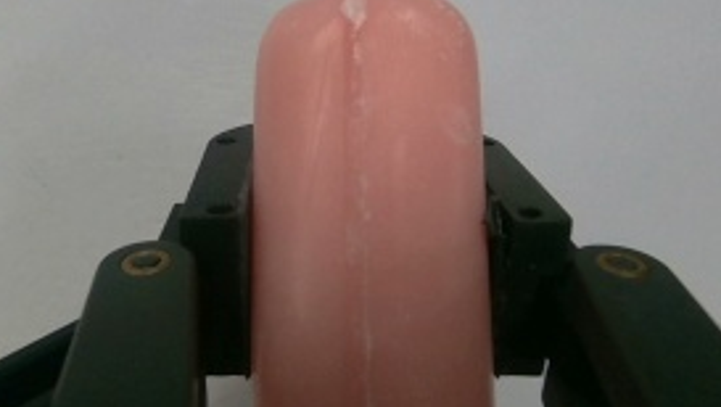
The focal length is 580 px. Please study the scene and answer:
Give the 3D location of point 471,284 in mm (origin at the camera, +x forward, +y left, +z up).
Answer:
(79, -15, -11)

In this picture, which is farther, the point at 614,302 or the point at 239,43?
the point at 239,43

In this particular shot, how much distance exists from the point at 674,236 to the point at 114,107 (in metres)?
0.157

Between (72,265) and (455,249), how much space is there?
0.338 ft

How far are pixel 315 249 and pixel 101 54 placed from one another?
0.354ft

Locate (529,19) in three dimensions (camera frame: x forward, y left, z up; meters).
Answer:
(0.173, -0.050, 0.054)

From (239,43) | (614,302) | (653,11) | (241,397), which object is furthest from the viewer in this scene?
(653,11)

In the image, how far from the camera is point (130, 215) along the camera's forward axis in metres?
0.142

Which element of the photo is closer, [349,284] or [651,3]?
[349,284]

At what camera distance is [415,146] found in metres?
0.077

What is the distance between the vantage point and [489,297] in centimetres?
8.4

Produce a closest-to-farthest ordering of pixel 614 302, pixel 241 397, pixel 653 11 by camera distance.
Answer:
pixel 614 302
pixel 241 397
pixel 653 11

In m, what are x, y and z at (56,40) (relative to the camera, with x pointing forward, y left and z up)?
(0.148, 0.082, 0.044)

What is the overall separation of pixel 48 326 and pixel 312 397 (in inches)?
3.60

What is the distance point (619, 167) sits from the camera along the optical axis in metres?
0.168

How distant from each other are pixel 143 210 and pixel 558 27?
130mm

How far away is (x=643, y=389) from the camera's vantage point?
5.8cm

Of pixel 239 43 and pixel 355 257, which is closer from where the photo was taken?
pixel 355 257

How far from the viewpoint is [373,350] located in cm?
7.3

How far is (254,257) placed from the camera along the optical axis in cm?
8.2

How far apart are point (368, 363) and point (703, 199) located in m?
0.139

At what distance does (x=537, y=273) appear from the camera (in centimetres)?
8.1

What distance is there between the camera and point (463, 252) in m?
0.079
